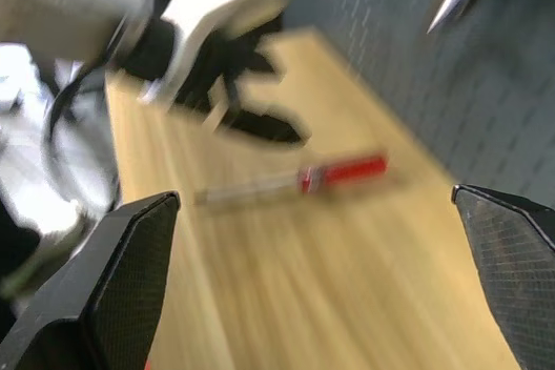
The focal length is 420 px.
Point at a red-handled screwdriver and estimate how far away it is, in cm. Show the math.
Pixel: (314, 178)
Edge pixels: (211, 202), (387, 162)
Size in pixels = √((387 − 211)² + (202 − 162)²) = 180 px
Physical size ≈ 16.4 cm
Depth = focal length × physical size / size in pixels = 420 × 16.4 / 180 = 38.3 cm
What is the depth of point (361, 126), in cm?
42.9
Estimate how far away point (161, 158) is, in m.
0.42
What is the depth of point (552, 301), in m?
0.07
